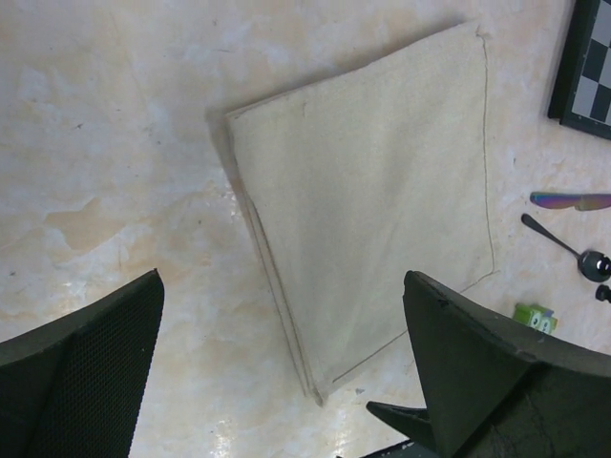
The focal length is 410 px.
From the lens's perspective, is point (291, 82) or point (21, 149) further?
point (291, 82)

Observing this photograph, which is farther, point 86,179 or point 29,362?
point 86,179

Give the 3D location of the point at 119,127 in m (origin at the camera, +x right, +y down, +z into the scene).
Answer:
(-0.108, -0.059, 0.233)

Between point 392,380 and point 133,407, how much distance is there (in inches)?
13.39

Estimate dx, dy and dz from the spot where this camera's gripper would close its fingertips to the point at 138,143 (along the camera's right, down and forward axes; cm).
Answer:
(-9.2, -7.0, 9.2)

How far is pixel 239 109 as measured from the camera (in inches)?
10.26

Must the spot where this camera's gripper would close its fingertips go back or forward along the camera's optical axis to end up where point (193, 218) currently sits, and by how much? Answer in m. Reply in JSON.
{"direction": "forward", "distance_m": 0.120}

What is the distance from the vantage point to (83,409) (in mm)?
86

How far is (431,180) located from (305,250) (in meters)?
0.141

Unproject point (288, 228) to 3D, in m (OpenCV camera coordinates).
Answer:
(-0.013, 0.000, 0.305)

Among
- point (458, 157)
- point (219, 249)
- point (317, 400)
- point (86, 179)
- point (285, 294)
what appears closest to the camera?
point (86, 179)

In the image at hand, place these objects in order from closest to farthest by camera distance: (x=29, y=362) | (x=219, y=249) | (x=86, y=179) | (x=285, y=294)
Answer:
(x=29, y=362), (x=86, y=179), (x=219, y=249), (x=285, y=294)

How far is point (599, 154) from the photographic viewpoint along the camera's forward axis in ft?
1.709

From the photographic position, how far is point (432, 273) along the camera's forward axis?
40.6cm

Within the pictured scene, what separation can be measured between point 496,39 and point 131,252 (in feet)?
1.197

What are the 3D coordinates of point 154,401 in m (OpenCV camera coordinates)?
(-0.106, 0.121, 0.282)

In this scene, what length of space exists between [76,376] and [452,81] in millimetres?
357

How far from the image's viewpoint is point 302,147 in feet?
0.977

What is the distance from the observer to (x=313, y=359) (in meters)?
0.351

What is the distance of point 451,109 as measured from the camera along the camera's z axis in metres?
0.366

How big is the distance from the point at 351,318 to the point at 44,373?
0.308 m

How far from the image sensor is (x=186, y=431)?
0.301 meters

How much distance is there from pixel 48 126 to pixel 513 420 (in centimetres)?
24.2

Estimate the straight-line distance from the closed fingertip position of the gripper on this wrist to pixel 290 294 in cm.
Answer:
17.6

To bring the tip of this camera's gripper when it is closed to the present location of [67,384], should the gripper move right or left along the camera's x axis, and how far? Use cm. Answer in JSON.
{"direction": "left", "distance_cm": 4.0}

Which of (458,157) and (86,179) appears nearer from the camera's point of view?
(86,179)

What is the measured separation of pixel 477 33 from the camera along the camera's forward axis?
1.158 feet
